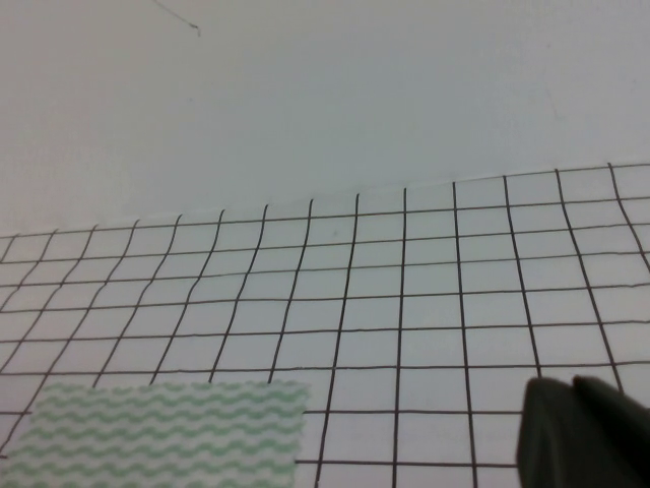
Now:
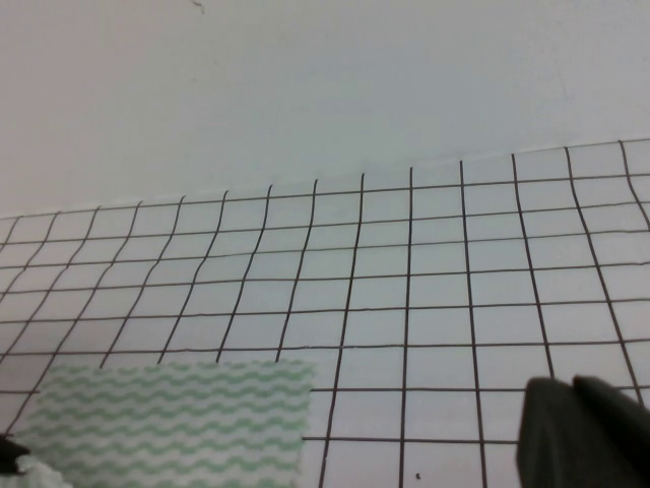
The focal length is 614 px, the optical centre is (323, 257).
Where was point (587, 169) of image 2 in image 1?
[578, 193]
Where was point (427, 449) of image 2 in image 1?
[419, 473]
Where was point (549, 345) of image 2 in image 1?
[541, 367]
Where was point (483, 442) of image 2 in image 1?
[476, 466]
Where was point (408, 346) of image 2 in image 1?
[401, 367]
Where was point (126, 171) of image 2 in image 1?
[121, 190]
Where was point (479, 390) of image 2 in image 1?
[472, 413]
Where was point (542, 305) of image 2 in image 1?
[534, 327]
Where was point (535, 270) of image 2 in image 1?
[527, 292]
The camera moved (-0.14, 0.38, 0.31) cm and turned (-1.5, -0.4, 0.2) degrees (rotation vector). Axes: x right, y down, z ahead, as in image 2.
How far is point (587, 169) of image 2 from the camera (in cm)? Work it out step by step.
Same point in image 1: (578, 193)
Lens distortion: small
Corrected for the turn = (578, 193) rotated by (1.5, 0.4, -0.2) degrees = (584, 176)
Disparity in y = 176 - 169 = 7 px, too small to triangulate
Estimated depth ≈ 60.4 cm
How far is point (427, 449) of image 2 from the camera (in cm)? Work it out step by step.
Same point in image 1: (419, 473)
Lens distortion: small
Corrected for the turn = (419, 473) rotated by (1.5, 0.4, -0.2) degrees = (423, 455)
Disparity in y = 455 - 449 = 6 px, too small to triangulate
Estimated depth ≈ 39.4 cm
